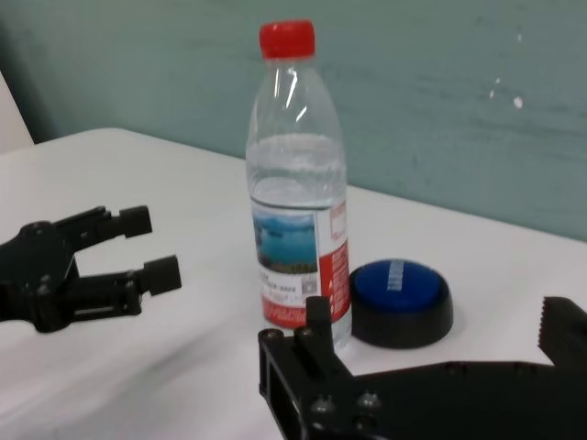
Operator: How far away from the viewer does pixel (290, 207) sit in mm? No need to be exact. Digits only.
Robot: 332
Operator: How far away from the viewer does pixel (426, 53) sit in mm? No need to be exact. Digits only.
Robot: 573
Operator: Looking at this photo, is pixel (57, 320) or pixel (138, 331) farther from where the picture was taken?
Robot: pixel (138, 331)
